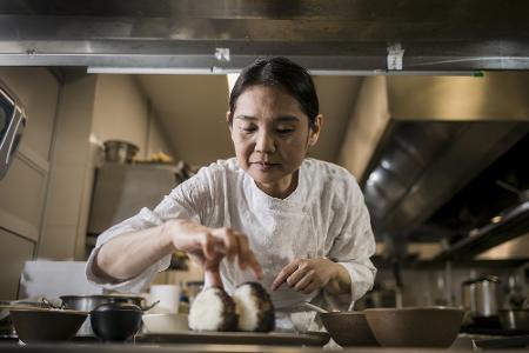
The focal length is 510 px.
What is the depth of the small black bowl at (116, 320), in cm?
87.6
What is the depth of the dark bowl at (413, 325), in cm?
88.2
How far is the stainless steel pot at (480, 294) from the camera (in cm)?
402.0
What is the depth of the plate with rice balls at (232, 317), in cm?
79.3
